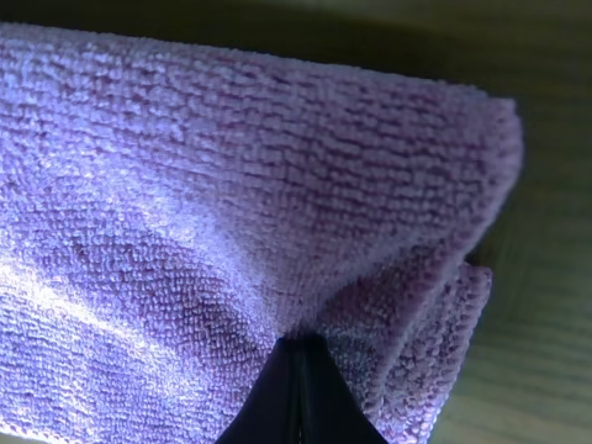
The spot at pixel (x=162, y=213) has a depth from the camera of 8 centimetres.
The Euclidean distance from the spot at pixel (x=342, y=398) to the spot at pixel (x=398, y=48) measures 6 centimetres.
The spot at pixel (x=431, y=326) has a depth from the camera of 9 centimetres.
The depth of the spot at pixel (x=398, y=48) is 7 centimetres.
